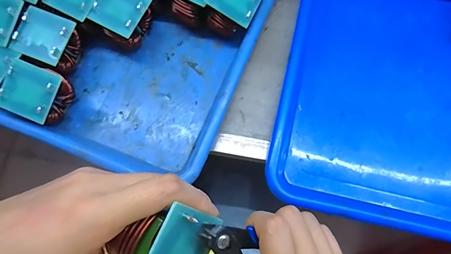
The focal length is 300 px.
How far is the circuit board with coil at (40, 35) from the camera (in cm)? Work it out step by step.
Endpoints: (17, 26), (79, 55)
True size ≈ 6.7 cm
Apparent size = √((79 - 17)² + (55 - 26)²) = 68 px
Depth = focal length · true size / apparent size = 300 · 6.7 / 68 = 29.6 cm
